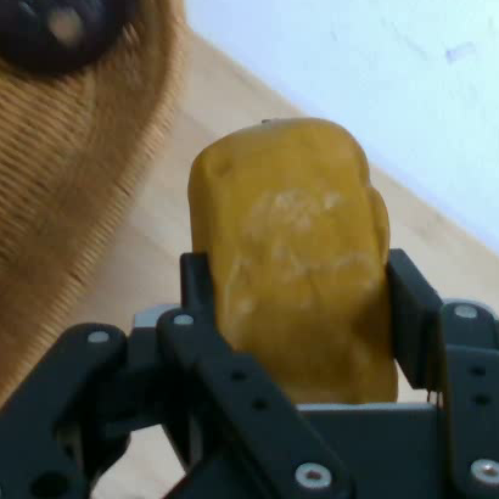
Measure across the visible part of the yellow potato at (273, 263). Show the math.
True size ~ 4.3 cm
Endpoints: (210, 268), (388, 256)
Size in the image = sqrt((388 - 210)**2 + (268 - 256)**2) = 178 px
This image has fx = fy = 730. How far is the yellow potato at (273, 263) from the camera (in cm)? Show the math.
Distance from the camera = focal length * true size / size in the image = 730 * 4.3 / 178 = 17.6 cm
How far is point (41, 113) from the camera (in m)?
0.406
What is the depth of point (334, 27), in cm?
46.3
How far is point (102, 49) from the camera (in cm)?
37.6
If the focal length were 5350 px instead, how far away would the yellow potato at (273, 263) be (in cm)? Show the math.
Distance from the camera = focal length * true size / size in the image = 5350 * 4.3 / 178 = 129.2 cm
